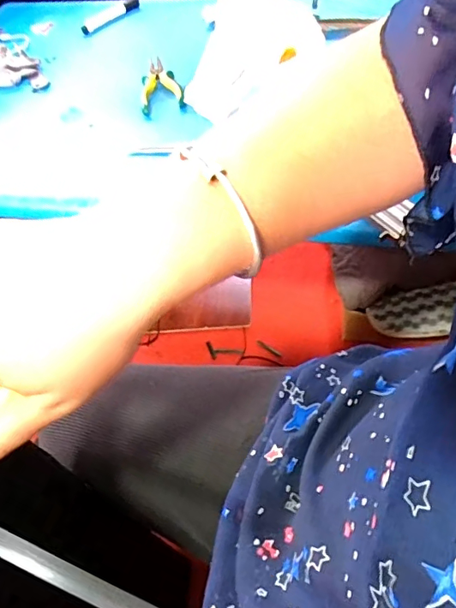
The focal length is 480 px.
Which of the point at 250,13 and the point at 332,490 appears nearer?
the point at 332,490

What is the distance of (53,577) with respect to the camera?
0.606 ft

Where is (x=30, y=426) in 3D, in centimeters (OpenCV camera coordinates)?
(-8.6, 5.4, 20.8)

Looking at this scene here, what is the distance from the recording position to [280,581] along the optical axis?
1.077ft

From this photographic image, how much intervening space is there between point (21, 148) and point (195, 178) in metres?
0.671

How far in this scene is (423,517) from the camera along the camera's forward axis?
194mm

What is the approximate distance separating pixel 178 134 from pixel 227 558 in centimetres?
58.0

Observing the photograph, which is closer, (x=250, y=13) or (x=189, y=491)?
(x=189, y=491)

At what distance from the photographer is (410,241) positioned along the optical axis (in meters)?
0.318

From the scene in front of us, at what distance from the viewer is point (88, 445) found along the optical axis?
1.337 ft

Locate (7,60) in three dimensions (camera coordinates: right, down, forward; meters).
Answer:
(-0.407, -0.450, 0.883)

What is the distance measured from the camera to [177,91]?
75.5cm

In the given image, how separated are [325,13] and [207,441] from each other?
0.841 metres

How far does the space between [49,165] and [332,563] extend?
0.666 m

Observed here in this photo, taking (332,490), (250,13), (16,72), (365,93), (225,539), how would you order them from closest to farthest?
1. (365,93)
2. (332,490)
3. (225,539)
4. (250,13)
5. (16,72)

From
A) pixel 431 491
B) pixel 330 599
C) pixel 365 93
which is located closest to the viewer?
pixel 431 491

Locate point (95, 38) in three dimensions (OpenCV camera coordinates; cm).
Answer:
(-25.4, -51.0, 91.7)

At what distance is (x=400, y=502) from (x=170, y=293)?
0.134m

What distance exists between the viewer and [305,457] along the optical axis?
1.212 feet

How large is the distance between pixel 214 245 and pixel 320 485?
21.5cm

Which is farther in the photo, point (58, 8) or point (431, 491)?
point (58, 8)

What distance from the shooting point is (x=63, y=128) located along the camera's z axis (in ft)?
2.516

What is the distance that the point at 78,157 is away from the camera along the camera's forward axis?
0.724 meters
